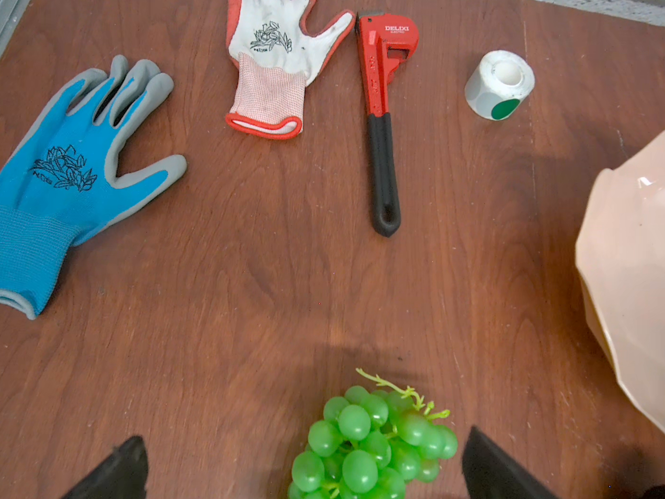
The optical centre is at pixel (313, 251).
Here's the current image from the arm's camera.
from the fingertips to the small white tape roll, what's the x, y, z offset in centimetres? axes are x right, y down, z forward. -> (18.1, -20.8, 20.4)
